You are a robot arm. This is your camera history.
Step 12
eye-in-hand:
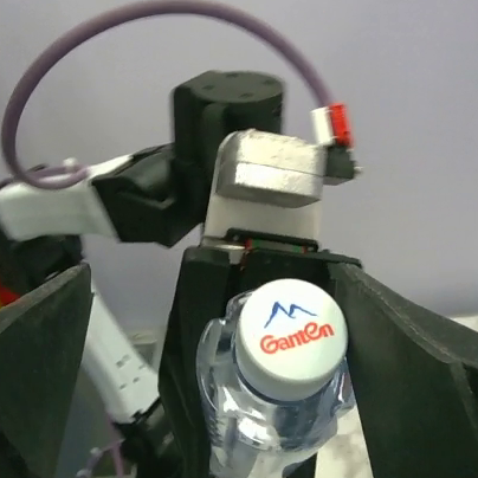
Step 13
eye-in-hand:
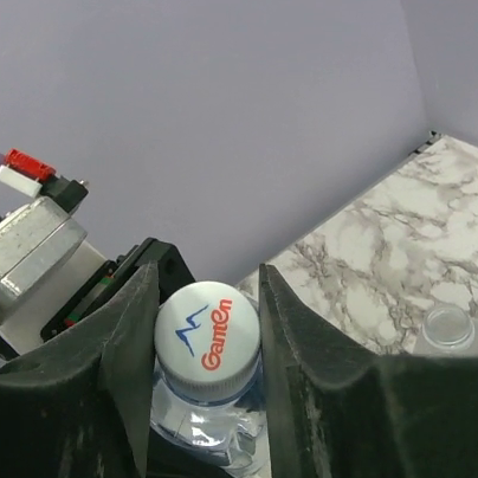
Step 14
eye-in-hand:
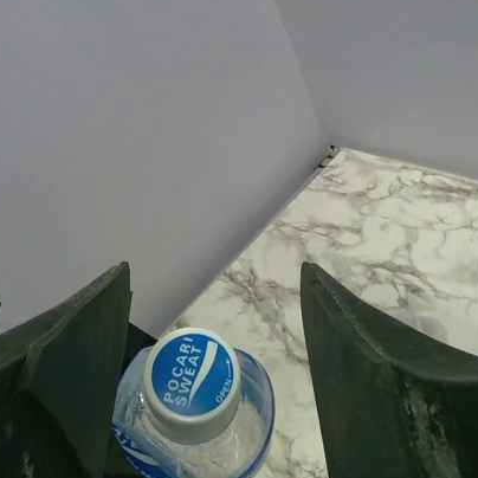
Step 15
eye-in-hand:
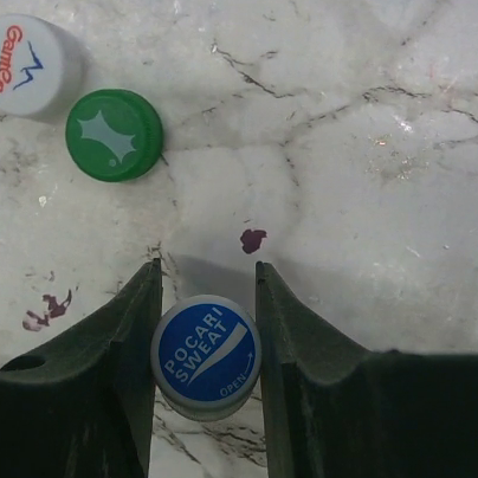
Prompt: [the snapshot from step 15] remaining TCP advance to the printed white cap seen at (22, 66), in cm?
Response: 4.7

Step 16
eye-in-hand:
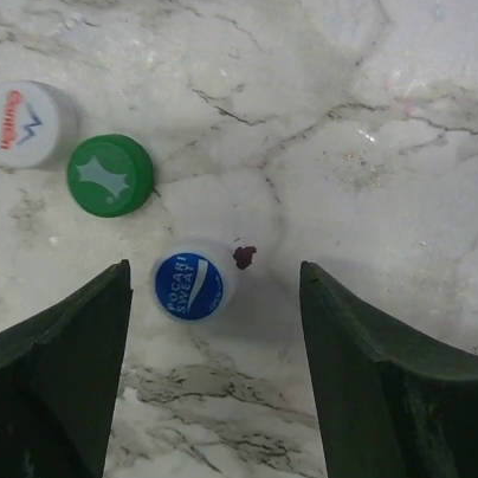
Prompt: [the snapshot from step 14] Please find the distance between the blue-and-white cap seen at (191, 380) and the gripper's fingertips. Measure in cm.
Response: 3.2

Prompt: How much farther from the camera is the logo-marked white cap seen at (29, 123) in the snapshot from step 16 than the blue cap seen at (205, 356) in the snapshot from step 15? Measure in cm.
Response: 5.1

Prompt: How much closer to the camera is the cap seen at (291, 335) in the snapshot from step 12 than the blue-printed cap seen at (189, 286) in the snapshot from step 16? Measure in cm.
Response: 3.0

